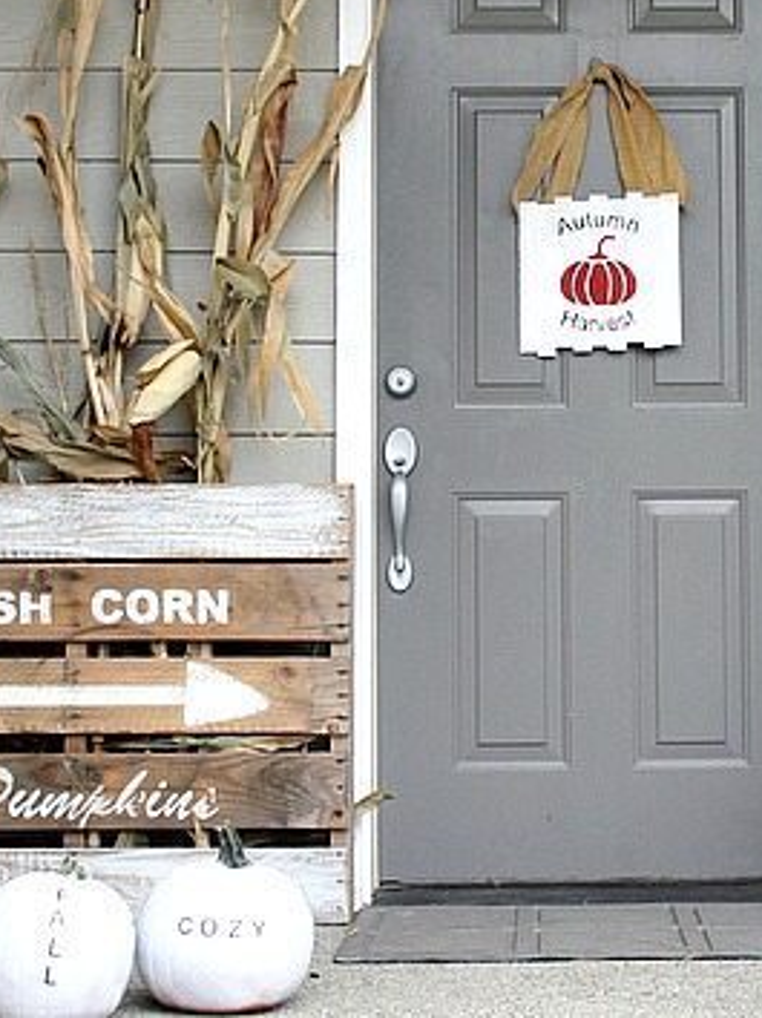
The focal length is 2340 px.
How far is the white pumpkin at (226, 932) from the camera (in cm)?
344.3
